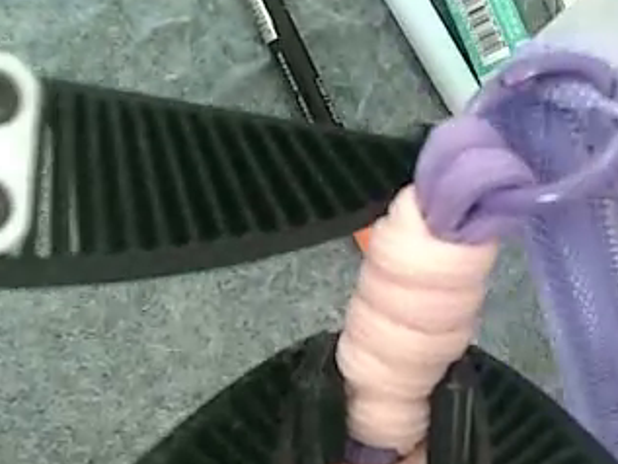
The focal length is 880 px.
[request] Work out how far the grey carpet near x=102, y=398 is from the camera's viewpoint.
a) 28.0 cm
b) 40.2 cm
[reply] a
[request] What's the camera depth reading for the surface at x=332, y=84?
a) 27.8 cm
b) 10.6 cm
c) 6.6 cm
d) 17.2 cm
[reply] a
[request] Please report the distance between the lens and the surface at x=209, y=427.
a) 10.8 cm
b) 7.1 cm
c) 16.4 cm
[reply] a
